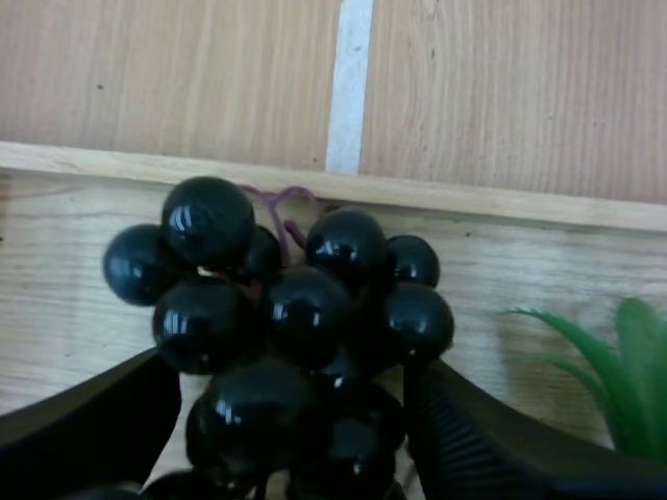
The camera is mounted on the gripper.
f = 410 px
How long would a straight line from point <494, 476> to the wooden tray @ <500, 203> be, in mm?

Measured point to point, point <494, 476> and the wooden tray @ <500, 203> are 78 mm apart.

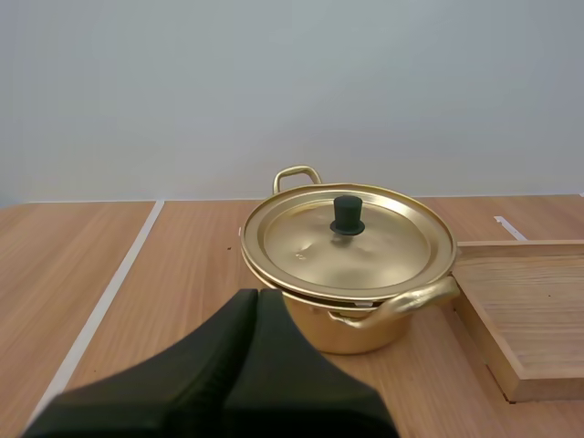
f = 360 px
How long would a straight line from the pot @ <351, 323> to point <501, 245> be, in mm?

Measured point to point, the pot @ <351, 323> and point <501, 245> are 226 mm apart.

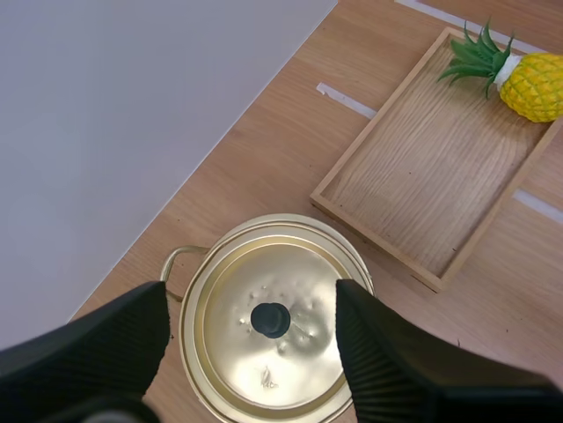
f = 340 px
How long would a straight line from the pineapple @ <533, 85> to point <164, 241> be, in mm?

Measured point to point, the pineapple @ <533, 85> and point <164, 241> are 422 mm apart.

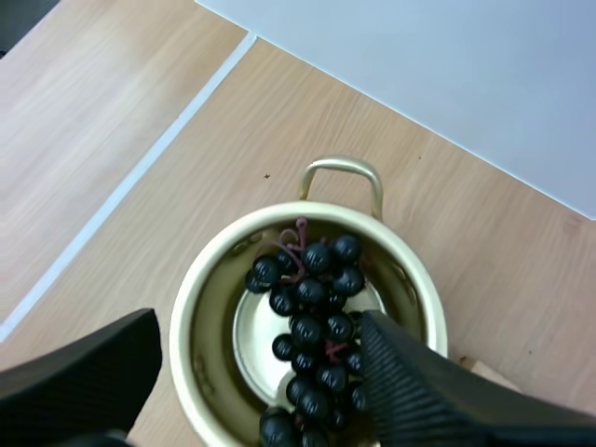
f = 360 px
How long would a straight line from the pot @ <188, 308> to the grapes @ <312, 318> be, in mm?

Measured point to point, the pot @ <188, 308> and the grapes @ <312, 318> are 77 mm apart.

